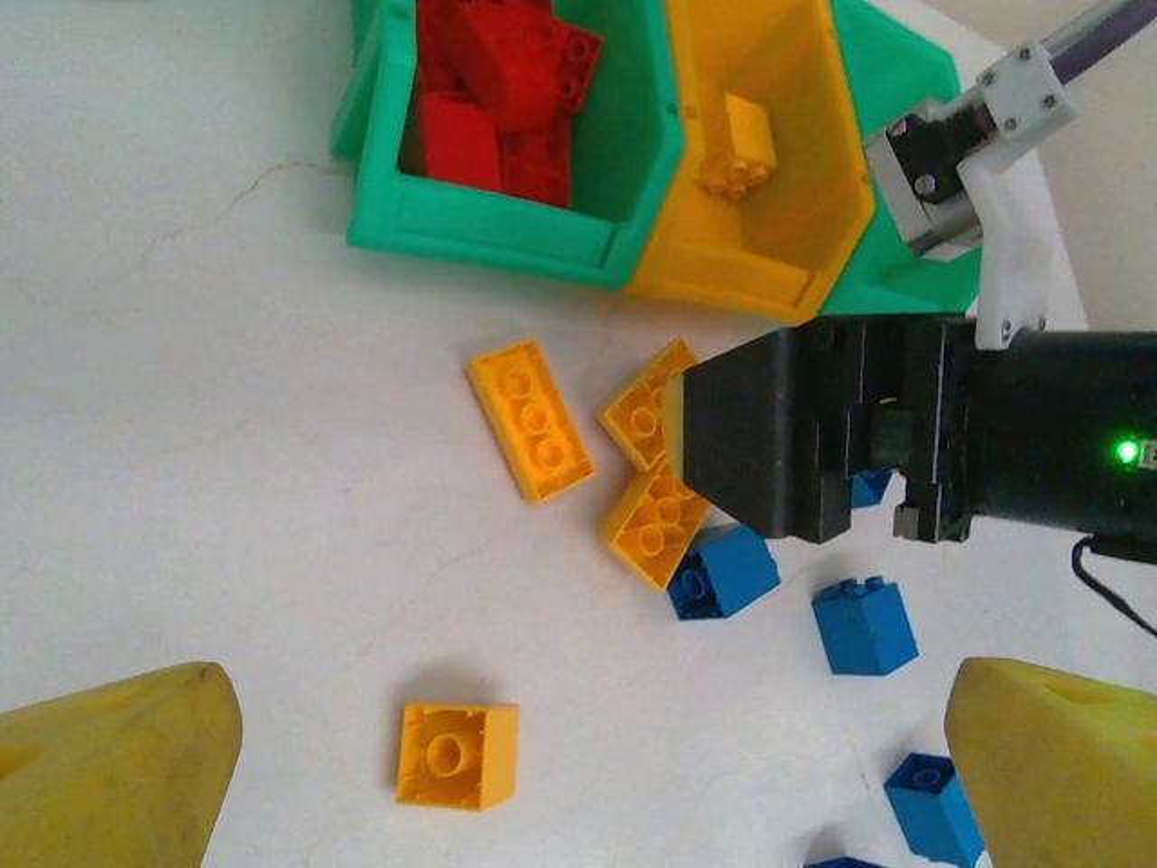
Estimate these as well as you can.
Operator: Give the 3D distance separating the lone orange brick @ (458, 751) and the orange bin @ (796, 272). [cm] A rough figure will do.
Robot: 27 centimeters
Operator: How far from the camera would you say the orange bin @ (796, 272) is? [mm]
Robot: 355 millimeters
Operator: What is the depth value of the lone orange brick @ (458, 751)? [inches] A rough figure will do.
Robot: 9 inches
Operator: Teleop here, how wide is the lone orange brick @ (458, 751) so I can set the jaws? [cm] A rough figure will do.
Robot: 4 centimeters
